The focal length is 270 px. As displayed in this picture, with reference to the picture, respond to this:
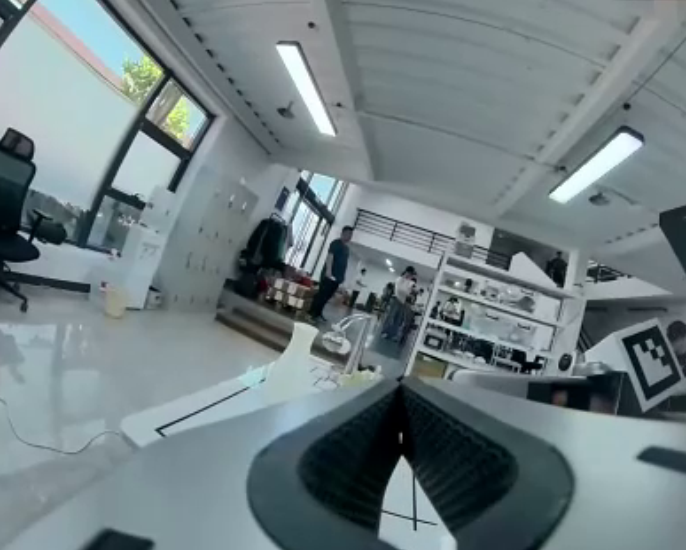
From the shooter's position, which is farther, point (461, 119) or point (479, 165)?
point (479, 165)

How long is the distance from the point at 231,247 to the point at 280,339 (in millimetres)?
1519

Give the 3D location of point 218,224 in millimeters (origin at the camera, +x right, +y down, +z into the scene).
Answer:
(-1674, -642, 3475)

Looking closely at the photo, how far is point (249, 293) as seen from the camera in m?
4.473

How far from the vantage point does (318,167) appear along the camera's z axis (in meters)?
4.179

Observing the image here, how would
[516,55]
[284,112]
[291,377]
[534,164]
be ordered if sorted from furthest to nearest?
[284,112]
[534,164]
[516,55]
[291,377]

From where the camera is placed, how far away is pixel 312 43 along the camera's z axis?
73.36 inches

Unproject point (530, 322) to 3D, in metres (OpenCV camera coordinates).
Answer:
(2.279, 0.643, 2.788)

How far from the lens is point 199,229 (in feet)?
10.498

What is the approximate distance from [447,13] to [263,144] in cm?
360.2

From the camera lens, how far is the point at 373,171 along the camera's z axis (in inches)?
143.15

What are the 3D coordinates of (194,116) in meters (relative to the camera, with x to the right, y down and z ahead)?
(-2.085, -2.044, 3.093)

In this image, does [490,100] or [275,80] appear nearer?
[490,100]

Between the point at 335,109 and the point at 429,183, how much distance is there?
1.762 meters

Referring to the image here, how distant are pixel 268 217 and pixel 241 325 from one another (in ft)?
7.827

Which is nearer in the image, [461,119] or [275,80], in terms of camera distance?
[461,119]

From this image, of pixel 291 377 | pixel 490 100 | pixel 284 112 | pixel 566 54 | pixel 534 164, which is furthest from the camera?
pixel 284 112

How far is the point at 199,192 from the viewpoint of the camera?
10.567 ft

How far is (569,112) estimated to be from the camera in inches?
53.83

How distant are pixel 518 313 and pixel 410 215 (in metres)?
2.911

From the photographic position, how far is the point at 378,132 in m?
2.891

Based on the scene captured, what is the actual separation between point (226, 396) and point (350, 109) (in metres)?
2.627

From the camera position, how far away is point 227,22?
1.849 meters
